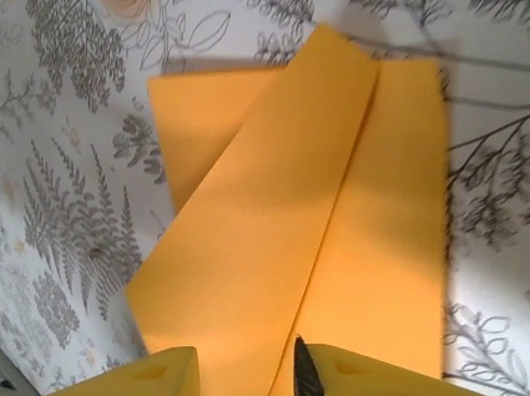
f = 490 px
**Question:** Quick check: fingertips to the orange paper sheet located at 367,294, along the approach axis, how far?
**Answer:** Around 1.1 inches

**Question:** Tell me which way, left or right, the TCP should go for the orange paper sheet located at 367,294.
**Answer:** Right

